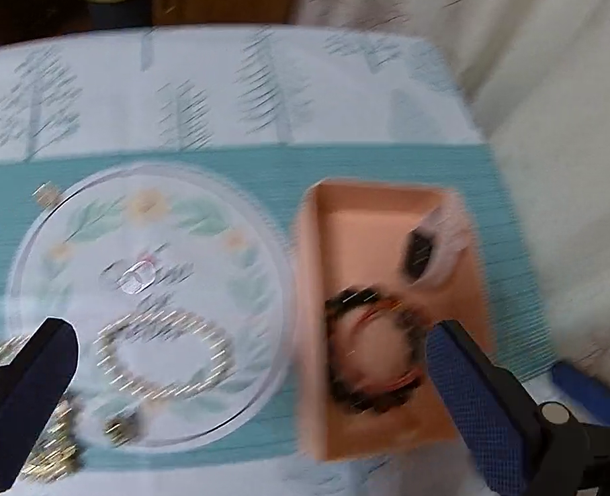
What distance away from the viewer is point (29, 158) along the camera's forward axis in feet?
0.87

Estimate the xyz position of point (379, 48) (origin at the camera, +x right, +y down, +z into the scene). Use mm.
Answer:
(86, -210, 402)

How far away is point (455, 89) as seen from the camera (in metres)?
0.41

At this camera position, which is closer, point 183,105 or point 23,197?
point 23,197

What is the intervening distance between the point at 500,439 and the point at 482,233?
30.7cm

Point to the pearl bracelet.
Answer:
[166,359]

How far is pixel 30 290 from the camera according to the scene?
238 mm

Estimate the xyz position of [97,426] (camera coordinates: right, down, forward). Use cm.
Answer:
(-12.7, 11.8, 22.3)

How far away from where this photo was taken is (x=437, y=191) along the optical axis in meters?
0.29

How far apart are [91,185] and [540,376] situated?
41.0 centimetres

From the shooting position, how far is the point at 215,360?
0.26 metres

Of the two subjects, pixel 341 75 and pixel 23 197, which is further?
pixel 341 75

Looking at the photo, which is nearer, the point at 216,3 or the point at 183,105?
the point at 183,105

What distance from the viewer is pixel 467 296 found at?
11.41 inches

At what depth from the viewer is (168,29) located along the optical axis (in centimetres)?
34.1

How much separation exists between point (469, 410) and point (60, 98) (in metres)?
0.36

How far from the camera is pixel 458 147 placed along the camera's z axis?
0.38 meters

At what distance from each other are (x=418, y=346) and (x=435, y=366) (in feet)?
0.64
